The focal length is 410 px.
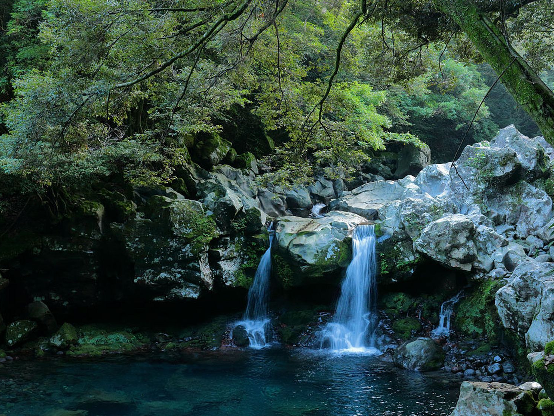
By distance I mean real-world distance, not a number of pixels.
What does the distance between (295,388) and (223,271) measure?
5.11 metres

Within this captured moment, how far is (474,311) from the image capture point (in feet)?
36.5

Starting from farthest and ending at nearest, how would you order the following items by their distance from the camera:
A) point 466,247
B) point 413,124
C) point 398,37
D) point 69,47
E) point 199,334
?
1. point 413,124
2. point 199,334
3. point 466,247
4. point 398,37
5. point 69,47

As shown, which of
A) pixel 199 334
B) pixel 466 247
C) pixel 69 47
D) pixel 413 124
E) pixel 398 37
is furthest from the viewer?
pixel 413 124

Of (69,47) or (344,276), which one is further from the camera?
(344,276)

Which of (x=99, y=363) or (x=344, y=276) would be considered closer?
(x=99, y=363)

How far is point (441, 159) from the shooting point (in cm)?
2700

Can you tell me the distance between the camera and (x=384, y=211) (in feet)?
49.7

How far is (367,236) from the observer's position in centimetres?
1353

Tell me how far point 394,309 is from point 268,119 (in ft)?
24.7

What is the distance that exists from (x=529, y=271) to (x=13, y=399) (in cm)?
1141

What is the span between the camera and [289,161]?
848cm

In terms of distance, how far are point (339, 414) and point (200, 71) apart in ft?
27.7

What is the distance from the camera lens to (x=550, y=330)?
7.77 m

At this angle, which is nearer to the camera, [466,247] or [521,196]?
[466,247]

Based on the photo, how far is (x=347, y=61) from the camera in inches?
336

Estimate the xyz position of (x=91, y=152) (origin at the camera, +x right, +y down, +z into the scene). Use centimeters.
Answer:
(-470, -140, 1098)

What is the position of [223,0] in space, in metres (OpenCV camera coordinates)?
(-0.83, -3.27, 6.72)

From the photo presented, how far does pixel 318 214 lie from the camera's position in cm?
1898

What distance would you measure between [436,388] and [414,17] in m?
7.72

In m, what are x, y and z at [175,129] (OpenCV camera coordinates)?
(-2.58, -2.01, 10.88)

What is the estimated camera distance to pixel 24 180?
36.3 feet

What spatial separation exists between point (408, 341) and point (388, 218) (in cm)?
445
